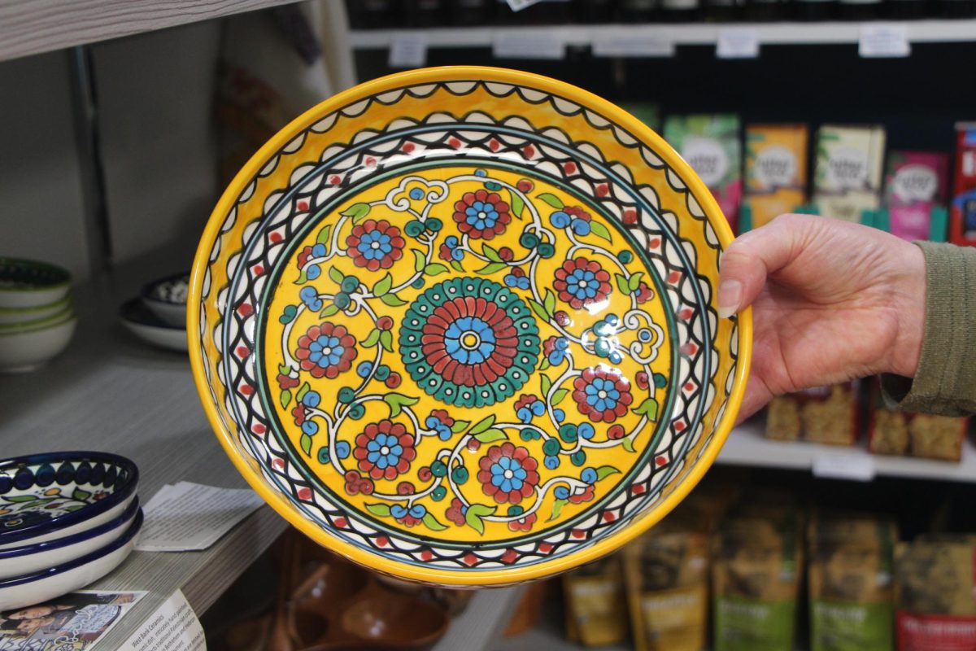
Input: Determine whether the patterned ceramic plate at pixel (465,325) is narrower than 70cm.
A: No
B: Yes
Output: B
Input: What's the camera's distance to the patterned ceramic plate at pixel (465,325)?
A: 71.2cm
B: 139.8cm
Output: A
